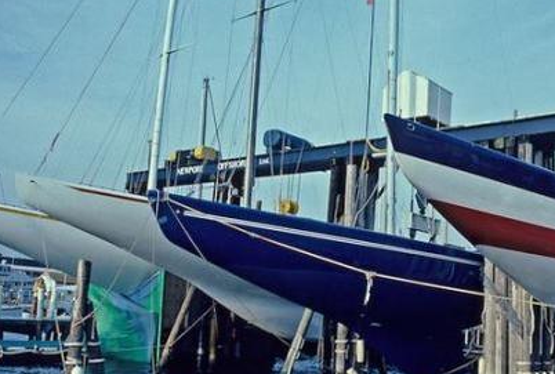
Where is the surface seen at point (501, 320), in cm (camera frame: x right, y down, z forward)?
(502, 300, 1389)

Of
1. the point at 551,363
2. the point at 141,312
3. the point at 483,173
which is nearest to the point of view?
the point at 483,173

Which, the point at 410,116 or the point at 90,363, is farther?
the point at 410,116

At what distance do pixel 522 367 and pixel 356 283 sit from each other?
424cm

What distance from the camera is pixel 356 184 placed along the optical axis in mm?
17968

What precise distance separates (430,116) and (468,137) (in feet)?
4.41

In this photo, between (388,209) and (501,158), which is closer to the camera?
(501,158)

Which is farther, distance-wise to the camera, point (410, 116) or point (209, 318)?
point (209, 318)

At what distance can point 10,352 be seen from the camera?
20.4 m

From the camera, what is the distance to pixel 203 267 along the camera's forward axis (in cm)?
1444

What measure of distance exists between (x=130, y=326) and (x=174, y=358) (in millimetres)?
2255

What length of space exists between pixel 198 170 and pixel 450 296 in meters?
11.5

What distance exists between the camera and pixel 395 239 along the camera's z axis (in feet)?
44.4

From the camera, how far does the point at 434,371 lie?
1590cm

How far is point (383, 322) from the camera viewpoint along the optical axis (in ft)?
46.9

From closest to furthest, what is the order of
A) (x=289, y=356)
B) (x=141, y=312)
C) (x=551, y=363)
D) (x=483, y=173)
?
(x=483, y=173)
(x=551, y=363)
(x=289, y=356)
(x=141, y=312)

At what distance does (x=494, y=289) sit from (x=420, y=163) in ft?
16.4

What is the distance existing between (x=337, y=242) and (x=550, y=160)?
7.13 m

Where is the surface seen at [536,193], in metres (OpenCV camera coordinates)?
(4.71, 0.12, 11.32)

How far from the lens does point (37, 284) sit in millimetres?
31260

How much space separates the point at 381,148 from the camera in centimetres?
1904

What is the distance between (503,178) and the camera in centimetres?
1116

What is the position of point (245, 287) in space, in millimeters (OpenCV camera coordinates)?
(-808, 2536, 15996)
